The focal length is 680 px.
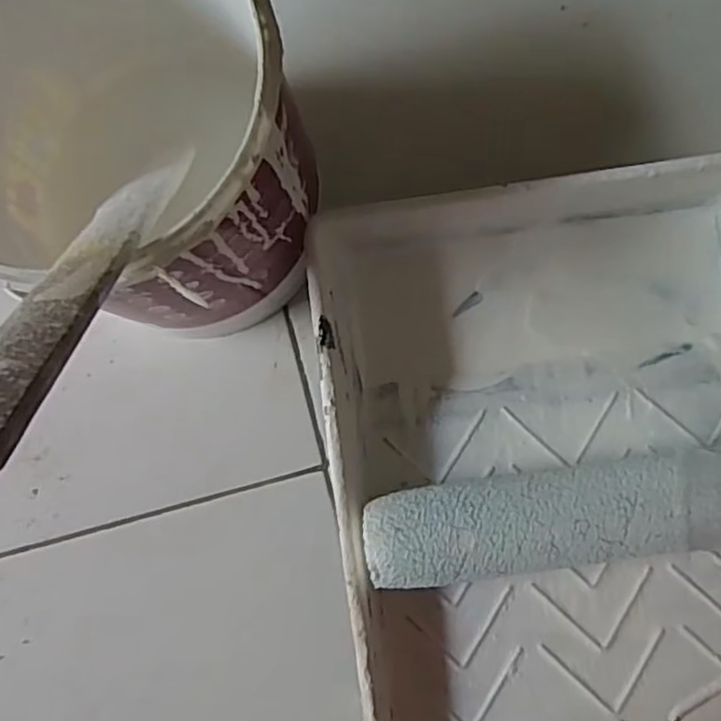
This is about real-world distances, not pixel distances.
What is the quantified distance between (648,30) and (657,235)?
0.15 metres

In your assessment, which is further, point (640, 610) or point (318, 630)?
point (318, 630)

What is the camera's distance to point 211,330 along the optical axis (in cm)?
46.1

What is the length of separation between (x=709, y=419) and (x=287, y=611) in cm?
30.6

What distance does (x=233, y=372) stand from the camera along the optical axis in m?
0.47

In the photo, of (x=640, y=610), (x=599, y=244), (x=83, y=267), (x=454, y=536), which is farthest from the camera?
(x=599, y=244)

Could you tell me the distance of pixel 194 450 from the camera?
472 millimetres

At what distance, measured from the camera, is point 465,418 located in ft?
1.39

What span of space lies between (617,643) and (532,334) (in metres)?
0.20

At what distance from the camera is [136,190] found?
328 mm

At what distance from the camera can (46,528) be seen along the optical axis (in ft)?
1.52

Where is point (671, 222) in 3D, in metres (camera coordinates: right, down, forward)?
(0.208, -0.092, 0.439)

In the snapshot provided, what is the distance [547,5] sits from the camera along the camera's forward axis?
46.6 cm

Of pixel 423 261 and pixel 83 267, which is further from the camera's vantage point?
pixel 423 261

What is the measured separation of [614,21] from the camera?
18.18 inches

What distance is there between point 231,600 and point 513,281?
28.7 centimetres

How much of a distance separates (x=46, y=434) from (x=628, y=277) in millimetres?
406

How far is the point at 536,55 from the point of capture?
1.568 feet

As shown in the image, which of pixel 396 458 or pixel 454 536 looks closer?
pixel 454 536

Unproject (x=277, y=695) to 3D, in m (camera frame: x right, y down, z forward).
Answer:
(-0.054, 0.225, 0.457)

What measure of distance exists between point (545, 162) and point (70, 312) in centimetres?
39.4

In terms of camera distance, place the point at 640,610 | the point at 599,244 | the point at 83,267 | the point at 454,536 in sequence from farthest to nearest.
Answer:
the point at 599,244, the point at 640,610, the point at 454,536, the point at 83,267

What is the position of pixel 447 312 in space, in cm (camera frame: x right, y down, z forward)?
(6.0, -3.2, 45.1)
